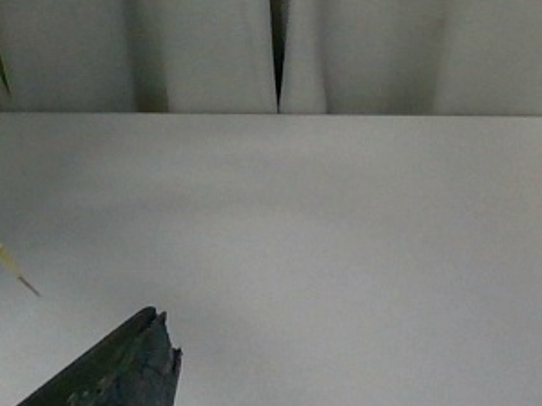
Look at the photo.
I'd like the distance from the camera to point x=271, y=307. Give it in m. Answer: 0.372 metres
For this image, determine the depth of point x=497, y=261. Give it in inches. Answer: 15.6 inches
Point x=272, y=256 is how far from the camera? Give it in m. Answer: 0.405 metres
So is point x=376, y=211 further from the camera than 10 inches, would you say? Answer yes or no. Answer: yes
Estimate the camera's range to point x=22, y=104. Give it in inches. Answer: 21.6 inches
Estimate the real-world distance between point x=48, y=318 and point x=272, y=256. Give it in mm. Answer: 116 millimetres
